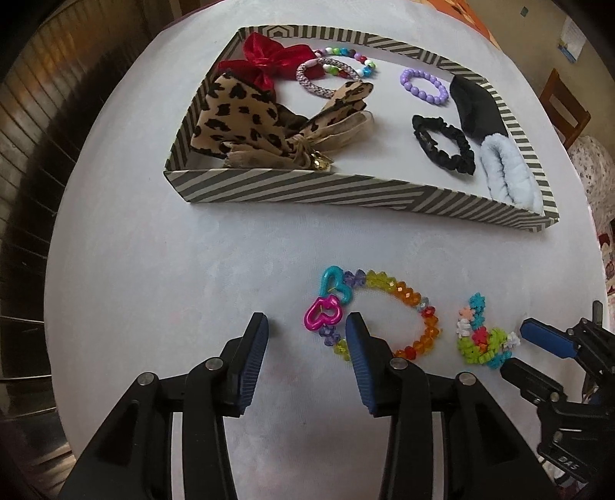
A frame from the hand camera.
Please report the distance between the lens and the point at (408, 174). The range from the camera to the point at (408, 174) is 15.9 centimetres.
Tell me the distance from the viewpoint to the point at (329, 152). Along the camera's viewing axis, the point at (329, 152) is 15.4 centimetres out.
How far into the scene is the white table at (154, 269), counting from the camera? The white table at (154, 269) appears at a camera distance of 12.8 centimetres.
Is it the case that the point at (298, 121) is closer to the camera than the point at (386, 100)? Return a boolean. true
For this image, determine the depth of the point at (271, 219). The point at (271, 219) has a depth from the camera of 14.2 centimetres.
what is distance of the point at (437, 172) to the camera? The point at (437, 172) sits 16.3 centimetres from the camera.
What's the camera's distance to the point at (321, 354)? The picture puts the point at (321, 354) at a depth of 12.4 centimetres.
